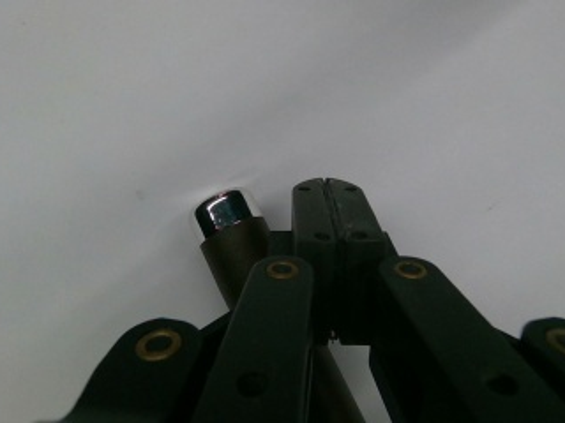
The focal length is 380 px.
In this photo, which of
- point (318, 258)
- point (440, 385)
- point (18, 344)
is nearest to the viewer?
point (440, 385)

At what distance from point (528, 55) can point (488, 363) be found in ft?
0.42

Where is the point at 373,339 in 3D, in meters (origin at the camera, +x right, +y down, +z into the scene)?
(0.019, 0.027, 0.079)

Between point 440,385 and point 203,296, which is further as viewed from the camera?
point 203,296

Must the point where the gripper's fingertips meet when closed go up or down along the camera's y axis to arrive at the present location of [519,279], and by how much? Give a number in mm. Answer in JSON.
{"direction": "down", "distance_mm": 19}

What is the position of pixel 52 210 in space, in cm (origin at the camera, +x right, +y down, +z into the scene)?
(-7.2, 0.0, 12.3)

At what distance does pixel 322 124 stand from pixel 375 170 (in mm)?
23

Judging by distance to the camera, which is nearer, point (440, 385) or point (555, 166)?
point (440, 385)

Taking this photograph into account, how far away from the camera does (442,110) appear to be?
0.13m

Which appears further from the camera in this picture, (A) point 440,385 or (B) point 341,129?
(B) point 341,129

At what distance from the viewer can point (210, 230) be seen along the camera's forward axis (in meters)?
0.11

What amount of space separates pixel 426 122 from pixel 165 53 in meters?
0.09

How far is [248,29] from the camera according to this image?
138mm

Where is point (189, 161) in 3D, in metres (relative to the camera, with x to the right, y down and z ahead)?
(-0.030, -0.016, 0.126)

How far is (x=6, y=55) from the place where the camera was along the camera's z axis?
0.450ft

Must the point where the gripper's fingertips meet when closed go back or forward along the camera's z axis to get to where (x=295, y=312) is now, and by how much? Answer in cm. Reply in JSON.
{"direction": "back", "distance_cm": 5.0}

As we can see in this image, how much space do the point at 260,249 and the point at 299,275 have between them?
28 millimetres

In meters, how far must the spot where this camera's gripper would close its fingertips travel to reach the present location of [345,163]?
0.02

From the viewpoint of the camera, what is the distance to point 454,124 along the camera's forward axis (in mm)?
127

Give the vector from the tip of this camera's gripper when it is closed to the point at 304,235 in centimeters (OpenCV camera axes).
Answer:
(-1.0, 0.3, -3.1)

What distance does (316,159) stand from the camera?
125 millimetres

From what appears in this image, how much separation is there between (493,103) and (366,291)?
0.302 feet

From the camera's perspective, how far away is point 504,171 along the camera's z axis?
122mm

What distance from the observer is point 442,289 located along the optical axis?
0.07 m

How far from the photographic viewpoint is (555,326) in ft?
0.20

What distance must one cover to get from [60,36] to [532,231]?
0.17 meters

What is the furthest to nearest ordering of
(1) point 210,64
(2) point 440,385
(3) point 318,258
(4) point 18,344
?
(1) point 210,64 → (4) point 18,344 → (3) point 318,258 → (2) point 440,385
